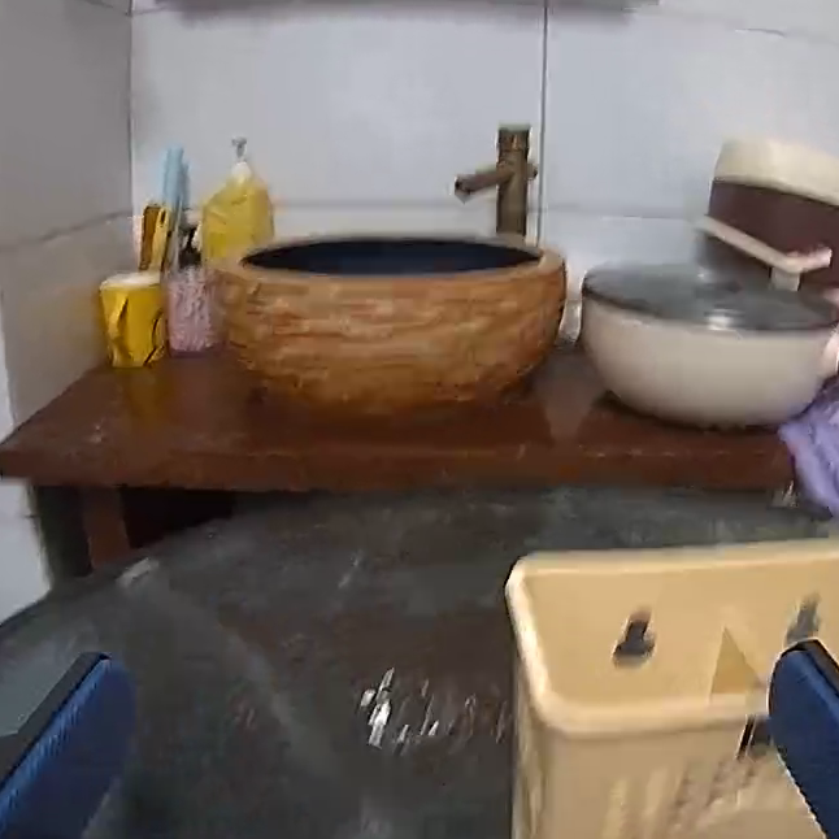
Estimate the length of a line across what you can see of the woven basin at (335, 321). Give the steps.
Real size: about 33.8 cm
Edges: (224, 325), (557, 325)
Apparent size = 557 - 224 = 333 px
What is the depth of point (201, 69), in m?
1.019
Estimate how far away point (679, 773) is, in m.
0.174
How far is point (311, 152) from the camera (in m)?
1.068
